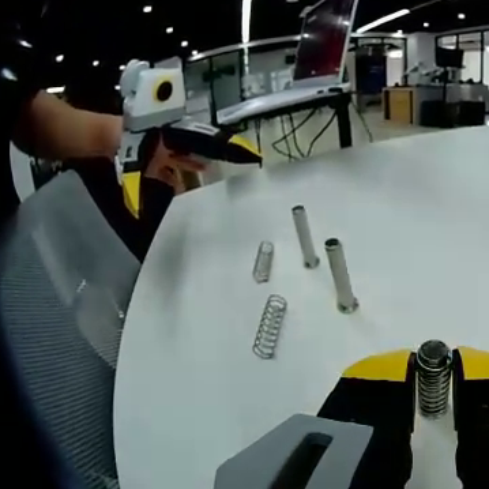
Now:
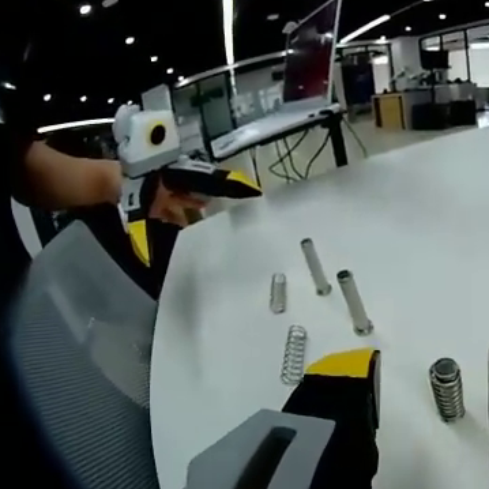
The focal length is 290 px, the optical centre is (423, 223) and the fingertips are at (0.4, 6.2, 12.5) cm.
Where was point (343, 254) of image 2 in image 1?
[338, 229]
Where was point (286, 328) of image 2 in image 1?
[266, 298]
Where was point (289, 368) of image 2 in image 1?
[262, 339]
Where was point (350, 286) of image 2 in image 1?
[338, 258]
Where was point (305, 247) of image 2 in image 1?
[297, 214]
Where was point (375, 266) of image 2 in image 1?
[367, 243]
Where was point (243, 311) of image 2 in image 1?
[227, 277]
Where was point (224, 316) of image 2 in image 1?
[208, 280]
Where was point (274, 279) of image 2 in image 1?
[261, 248]
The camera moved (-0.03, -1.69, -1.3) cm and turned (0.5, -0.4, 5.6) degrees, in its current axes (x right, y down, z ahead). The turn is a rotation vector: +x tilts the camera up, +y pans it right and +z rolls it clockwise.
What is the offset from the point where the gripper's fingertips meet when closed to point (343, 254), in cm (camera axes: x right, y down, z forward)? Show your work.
In image 1: (338, 229)
Lens distortion: small
Corrected for the turn = (338, 229) rotated by (-0.5, 0.4, -5.6) degrees = (341, 240)
Disparity in y = 240 - 254 = -14 px
Pixels from centre = 240 - 223 = 17 px
Depth = (focal length · move down - pixels from centre · move ahead) / disparity = (290 · (-1.69) - 17 · (-1.3)) / (-14) = (-490.1 - (-22.1)) / (-14) = -468 / (-14) = 33.4 cm
Right of the camera ≈ -9.5 cm
Down from the camera ≈ 3.6 cm
Offset = (right, down, depth) - fingertips = (-9.5, 3.6, 33.4) - (0.4, 6.2, 12.5) = (-9.9, -2.6, 20.9) cm
Is that point where the fingertips would close? no
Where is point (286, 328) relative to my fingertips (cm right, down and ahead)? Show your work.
In image 1: (266, 298)
Lens distortion: too large to triangulate
Depth ≈ 22.8 cm
Right of the camera ≈ -12.4 cm
Down from the camera ≈ 9.5 cm
Offset = (right, down, depth) - fingertips = (-12.4, 9.5, 22.8) - (0.4, 6.2, 12.5) = (-12.8, 3.3, 10.3) cm
Is that point where the fingertips would close? no
